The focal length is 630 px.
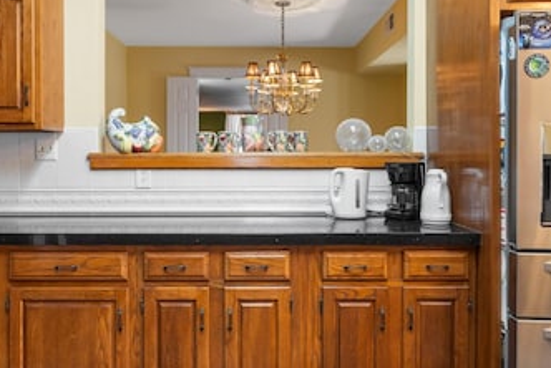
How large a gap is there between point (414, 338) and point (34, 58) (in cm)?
209

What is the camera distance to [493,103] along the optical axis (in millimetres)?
2421

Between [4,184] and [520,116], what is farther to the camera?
[4,184]

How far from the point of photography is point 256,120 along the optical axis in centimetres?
346

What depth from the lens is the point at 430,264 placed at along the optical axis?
104 inches

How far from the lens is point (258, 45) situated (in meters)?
8.00

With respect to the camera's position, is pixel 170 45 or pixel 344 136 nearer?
pixel 344 136

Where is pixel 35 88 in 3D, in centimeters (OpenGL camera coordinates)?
(-111, 44, -289)

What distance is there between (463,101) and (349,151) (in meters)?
0.87

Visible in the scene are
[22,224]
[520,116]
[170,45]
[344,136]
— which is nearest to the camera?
[520,116]

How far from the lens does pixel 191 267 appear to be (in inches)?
102

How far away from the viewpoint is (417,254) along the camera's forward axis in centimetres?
263

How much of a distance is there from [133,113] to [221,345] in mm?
5701

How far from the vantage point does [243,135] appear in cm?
340

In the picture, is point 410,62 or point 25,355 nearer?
point 25,355

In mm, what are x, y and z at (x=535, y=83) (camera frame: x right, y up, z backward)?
(930, 362, -2288)

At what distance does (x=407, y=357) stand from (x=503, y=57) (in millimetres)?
1258

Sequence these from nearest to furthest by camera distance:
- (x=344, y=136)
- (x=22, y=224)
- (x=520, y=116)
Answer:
(x=520, y=116) < (x=22, y=224) < (x=344, y=136)

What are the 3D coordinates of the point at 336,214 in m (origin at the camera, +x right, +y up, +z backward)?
(0.29, -0.15, -3.09)

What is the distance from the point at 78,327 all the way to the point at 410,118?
1931mm

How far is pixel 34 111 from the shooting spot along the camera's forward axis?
2.89 meters

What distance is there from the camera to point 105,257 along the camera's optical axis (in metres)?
2.58

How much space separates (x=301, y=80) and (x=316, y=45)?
2.34 meters
